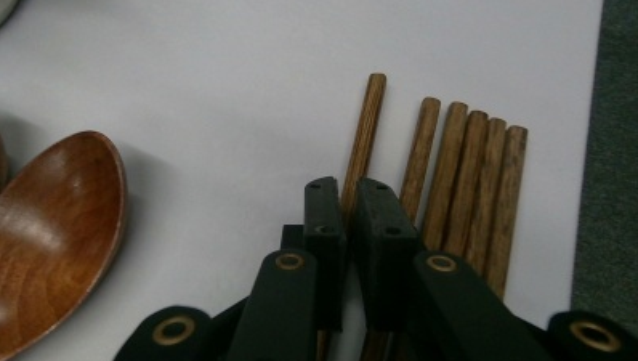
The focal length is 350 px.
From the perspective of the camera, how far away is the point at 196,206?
117 millimetres

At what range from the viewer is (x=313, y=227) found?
0.074 m

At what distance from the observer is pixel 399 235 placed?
7.1 centimetres

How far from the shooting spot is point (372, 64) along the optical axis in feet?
0.474

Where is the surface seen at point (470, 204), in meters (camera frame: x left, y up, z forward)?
(-0.049, -0.008, 0.115)

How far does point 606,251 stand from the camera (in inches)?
33.16

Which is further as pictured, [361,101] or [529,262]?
[361,101]

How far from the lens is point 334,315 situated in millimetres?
76

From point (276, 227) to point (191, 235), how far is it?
0.028 m

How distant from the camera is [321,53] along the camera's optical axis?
146 millimetres

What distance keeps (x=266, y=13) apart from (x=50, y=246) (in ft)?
0.401

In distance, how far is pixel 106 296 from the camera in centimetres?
10.4

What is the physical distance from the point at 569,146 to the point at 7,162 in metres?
0.199

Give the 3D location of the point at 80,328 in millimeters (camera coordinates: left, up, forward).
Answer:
(70, -43, 100)

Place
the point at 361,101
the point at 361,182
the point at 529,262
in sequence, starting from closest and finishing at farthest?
the point at 361,182
the point at 529,262
the point at 361,101

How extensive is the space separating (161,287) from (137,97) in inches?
2.94

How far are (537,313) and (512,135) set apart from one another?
0.197 feet

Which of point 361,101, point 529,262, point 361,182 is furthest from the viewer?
point 361,101

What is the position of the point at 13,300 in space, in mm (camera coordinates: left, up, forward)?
(87, -34, 96)

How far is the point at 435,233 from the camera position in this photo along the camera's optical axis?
0.363 feet

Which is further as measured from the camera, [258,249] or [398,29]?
[398,29]

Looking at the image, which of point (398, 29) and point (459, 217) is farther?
point (398, 29)

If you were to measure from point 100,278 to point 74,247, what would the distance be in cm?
1.5
